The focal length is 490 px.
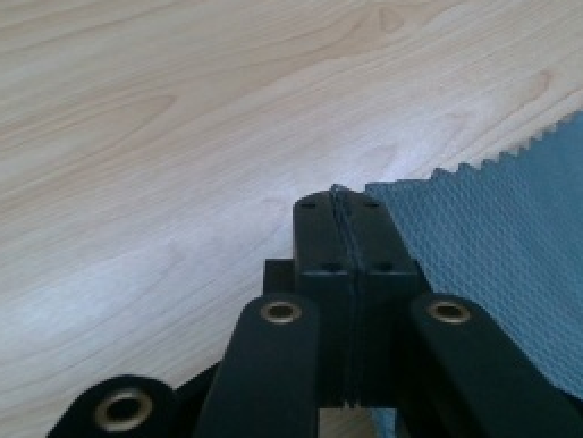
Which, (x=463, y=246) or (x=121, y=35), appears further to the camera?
(x=121, y=35)

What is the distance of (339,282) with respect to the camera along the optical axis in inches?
3.30

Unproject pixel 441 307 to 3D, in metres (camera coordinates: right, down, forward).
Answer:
(0.023, 0.013, 0.076)

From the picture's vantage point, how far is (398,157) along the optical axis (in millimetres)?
195

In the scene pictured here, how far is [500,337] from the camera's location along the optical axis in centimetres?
6.8

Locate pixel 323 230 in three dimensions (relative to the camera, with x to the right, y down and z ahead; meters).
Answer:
(0.006, 0.002, 0.098)

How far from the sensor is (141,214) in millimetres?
179

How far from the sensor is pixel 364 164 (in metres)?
0.193

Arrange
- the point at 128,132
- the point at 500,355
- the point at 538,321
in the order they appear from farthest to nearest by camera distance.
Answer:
1. the point at 128,132
2. the point at 538,321
3. the point at 500,355

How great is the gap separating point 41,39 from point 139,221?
0.324 feet

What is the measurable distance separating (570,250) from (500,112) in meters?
0.063

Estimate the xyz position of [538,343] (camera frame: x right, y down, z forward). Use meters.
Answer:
(0.084, 0.042, 0.168)

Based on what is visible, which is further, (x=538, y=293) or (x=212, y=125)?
(x=212, y=125)

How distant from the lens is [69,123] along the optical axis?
0.632 ft

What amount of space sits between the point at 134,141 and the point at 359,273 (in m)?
0.135

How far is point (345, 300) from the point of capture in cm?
8.4

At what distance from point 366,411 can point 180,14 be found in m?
0.180

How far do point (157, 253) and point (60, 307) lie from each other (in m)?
0.036

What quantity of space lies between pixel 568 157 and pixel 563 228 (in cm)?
3.2

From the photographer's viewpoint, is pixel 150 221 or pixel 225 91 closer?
pixel 150 221

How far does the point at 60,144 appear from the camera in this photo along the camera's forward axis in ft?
0.620

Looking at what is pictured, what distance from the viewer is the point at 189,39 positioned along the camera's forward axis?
0.212 metres

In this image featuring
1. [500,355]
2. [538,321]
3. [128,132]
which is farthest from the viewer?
[128,132]
